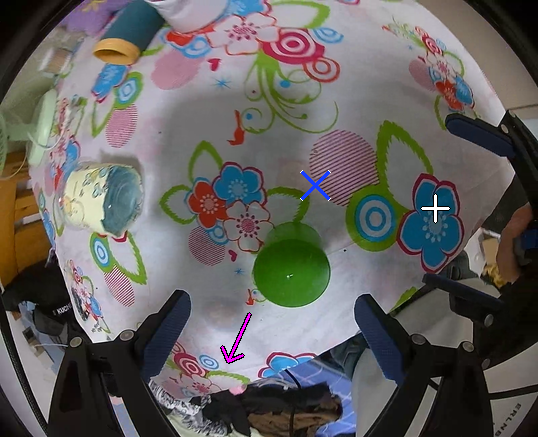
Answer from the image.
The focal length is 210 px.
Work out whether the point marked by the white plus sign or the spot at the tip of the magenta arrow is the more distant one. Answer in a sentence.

The spot at the tip of the magenta arrow is deeper.

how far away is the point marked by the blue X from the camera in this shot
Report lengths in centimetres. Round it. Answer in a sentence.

Its depth is about 15 cm.

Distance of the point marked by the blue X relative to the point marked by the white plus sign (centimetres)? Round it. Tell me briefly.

About 12 cm apart.

